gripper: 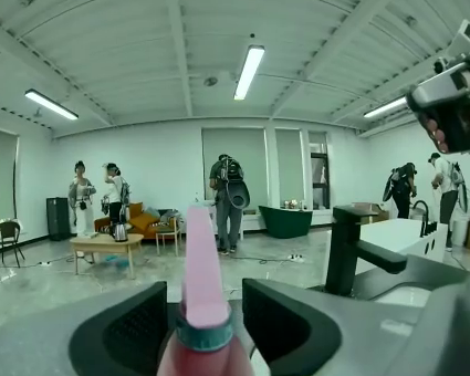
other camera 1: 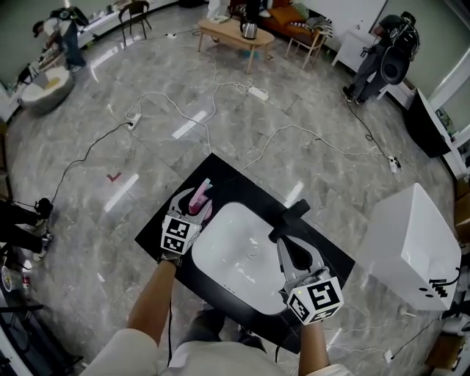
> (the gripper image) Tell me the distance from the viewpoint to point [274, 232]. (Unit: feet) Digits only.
11.5
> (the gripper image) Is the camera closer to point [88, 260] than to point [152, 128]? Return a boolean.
true
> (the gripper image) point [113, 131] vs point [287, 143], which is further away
point [287, 143]
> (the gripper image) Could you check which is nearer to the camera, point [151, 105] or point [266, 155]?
point [151, 105]
